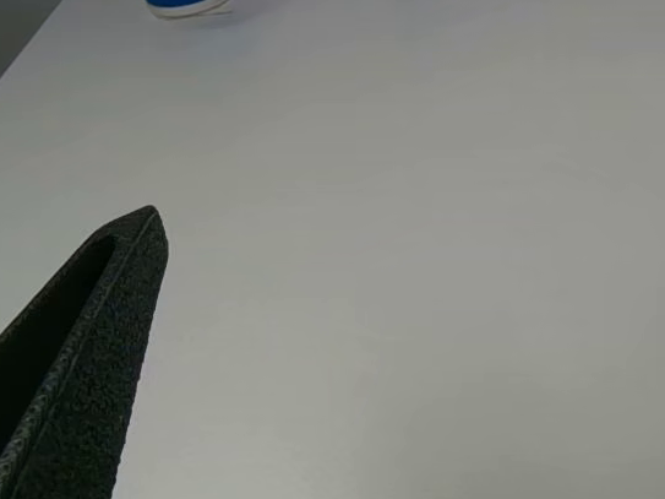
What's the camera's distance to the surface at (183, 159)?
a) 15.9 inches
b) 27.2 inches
a
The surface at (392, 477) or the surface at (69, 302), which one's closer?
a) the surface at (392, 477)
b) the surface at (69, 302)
b
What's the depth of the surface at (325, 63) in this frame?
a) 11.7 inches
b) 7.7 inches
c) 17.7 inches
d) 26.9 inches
c
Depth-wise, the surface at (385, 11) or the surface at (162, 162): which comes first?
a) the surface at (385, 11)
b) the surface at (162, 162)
b
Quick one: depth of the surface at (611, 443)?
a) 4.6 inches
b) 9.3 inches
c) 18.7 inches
b
